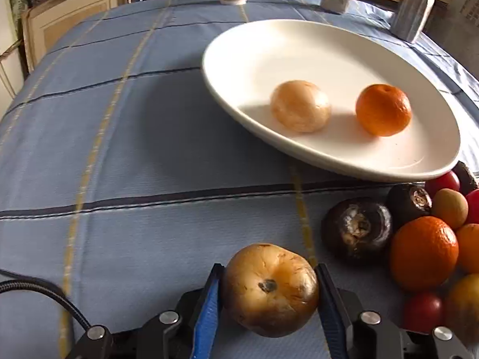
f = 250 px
Nudging the orange near column 425, row 246 so it sits nearer the image's vertical centre line means moving it which way, right or left?
(A) right
(B) left
Answer: (B) left
If a detector's box for the brown-yellow round fruit near column 268, row 290 landed squarely on the orange near column 425, row 246, is the box displaced to the left or right of where it belongs?
(A) right
(B) left
Answer: (A) right
